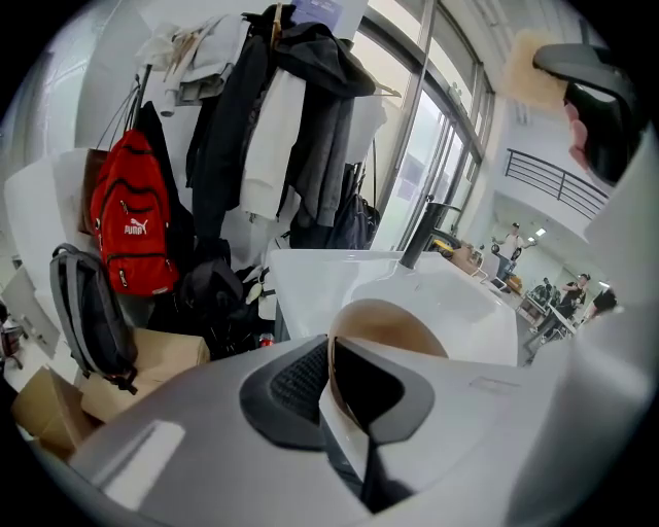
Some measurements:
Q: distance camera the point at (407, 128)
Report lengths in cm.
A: approximately 121.6 cm
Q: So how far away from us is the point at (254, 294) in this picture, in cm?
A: approximately 75.8 cm
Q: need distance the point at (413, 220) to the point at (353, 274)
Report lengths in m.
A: approximately 2.248 m
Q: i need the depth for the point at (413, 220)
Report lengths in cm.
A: approximately 207.8 cm
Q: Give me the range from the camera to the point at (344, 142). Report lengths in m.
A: approximately 0.495 m
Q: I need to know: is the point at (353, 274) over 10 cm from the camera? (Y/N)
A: Y
